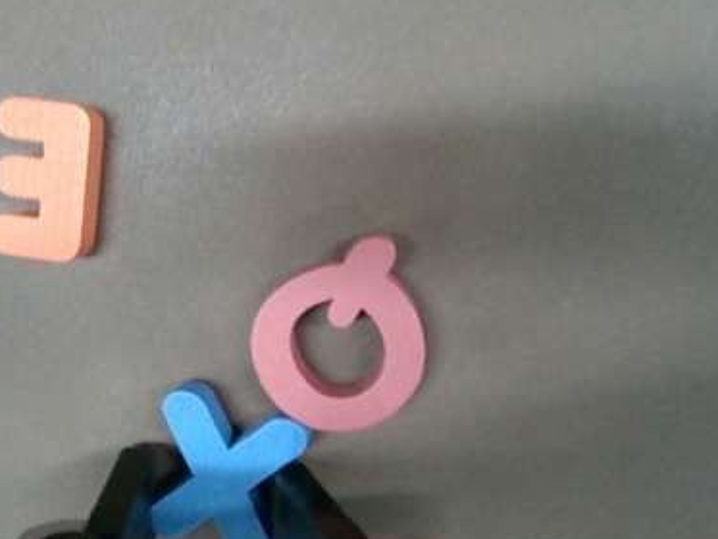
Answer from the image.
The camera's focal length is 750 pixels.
The actual distance between the surface at 707,139 and the surface at 231,449 is close to 4.1 inches.
The distance separating the surface at 682,24 and the surface at 212,60 is roughly 3.4 inches.
The surface at 212,60 appears at a camera distance of 5.6 inches.
In the real scene, the surface at 191,166 and the surface at 430,501 are separated by 3.2 inches, point to point.
The depth at the surface at 191,166 is 5.7 inches.
Seen from the camera, the surface at 368,160 lies at a depth of 5.7 inches.
